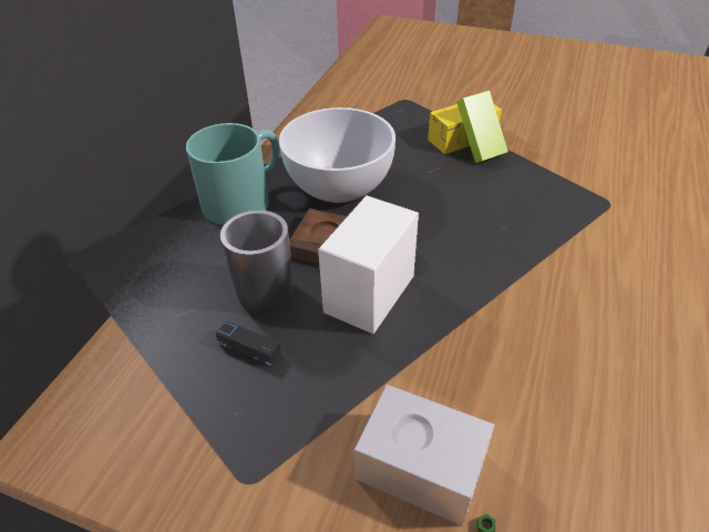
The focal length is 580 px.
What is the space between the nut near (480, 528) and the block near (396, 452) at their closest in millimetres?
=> 9 mm.
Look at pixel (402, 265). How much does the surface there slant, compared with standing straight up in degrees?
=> 0°.
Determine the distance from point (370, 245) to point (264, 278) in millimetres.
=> 110 mm.
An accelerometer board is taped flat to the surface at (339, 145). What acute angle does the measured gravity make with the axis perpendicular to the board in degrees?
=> 58°.
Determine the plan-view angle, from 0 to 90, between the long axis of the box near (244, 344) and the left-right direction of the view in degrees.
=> 27°.
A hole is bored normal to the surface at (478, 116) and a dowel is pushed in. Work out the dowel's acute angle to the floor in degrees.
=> 41°.
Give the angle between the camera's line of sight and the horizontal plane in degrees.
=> 44°.
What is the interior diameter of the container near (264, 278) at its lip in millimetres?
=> 55 mm.
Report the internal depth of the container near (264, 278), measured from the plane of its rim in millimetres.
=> 78 mm.
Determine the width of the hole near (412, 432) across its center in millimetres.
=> 32 mm.
